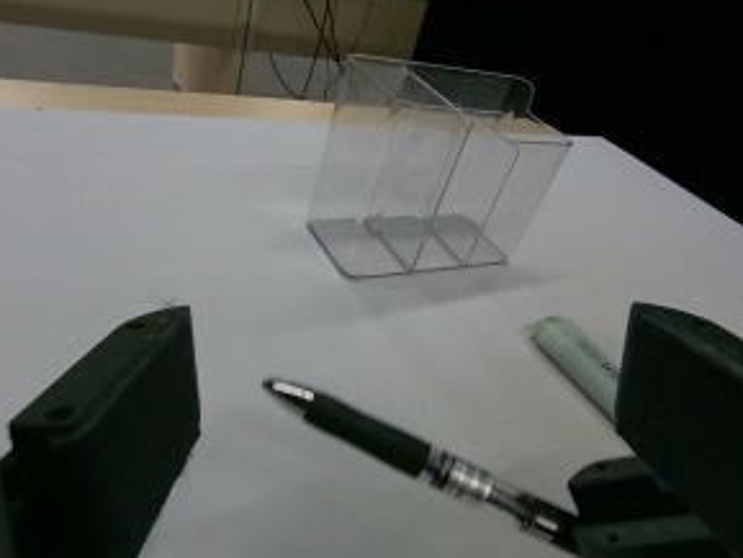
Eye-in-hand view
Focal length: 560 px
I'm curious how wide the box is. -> 5.2 inches.
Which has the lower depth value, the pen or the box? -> The pen.
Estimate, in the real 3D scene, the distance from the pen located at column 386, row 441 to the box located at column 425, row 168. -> 6.0 inches.
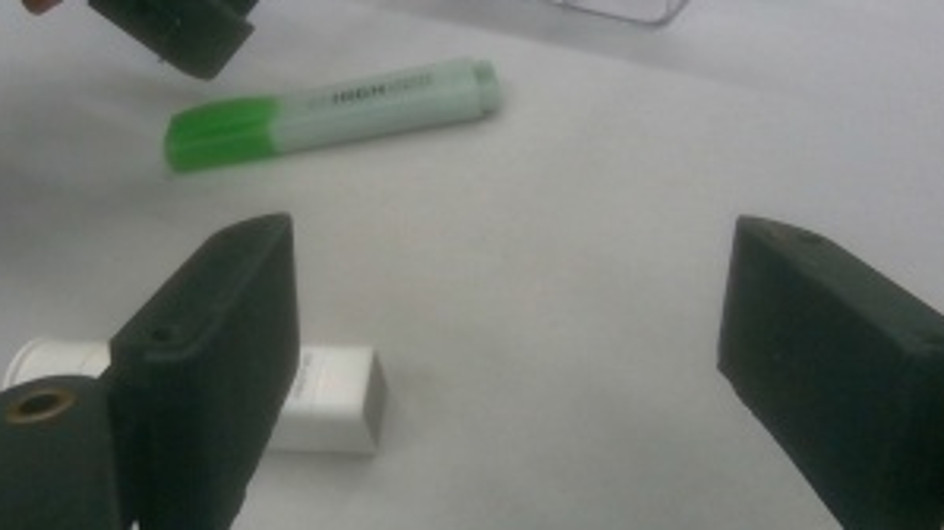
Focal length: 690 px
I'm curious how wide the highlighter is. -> 0.8 inches.
